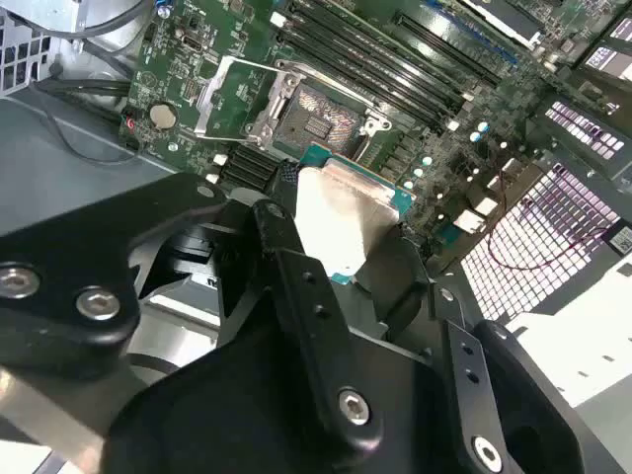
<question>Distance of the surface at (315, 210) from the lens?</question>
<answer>Its depth is about 14.3 centimeters.</answer>
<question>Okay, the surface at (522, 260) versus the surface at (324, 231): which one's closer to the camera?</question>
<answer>The surface at (324, 231) is closer to the camera.</answer>
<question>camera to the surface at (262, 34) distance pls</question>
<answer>27.8 centimeters, roughly.</answer>
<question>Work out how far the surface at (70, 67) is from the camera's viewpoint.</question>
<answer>Looks like 31.1 centimeters.</answer>
